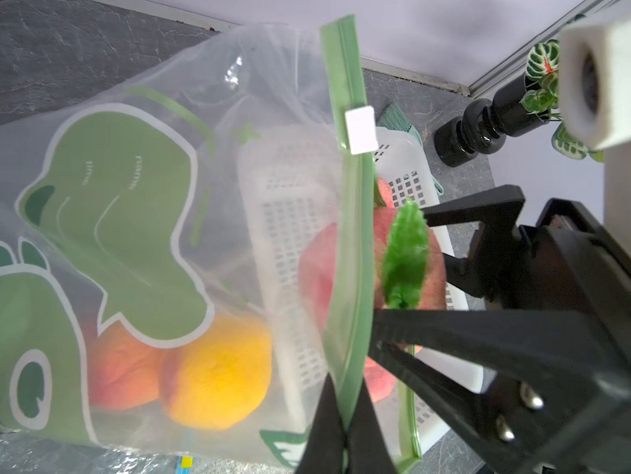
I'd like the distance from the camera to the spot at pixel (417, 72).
23.2 in
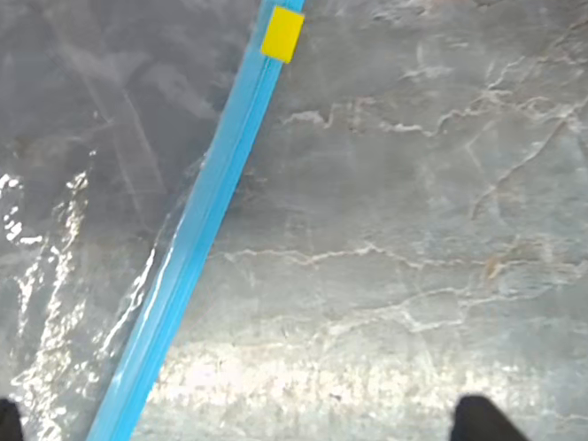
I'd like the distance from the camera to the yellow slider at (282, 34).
7.0 in
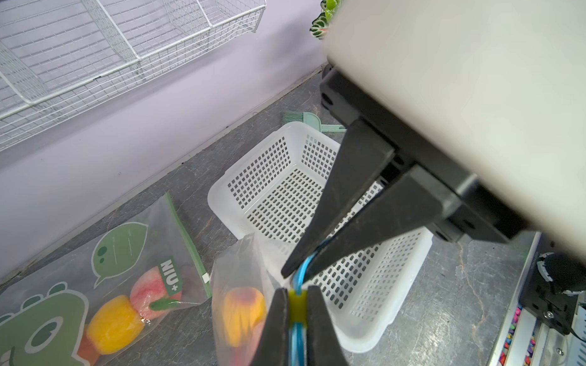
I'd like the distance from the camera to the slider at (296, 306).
3.4 in
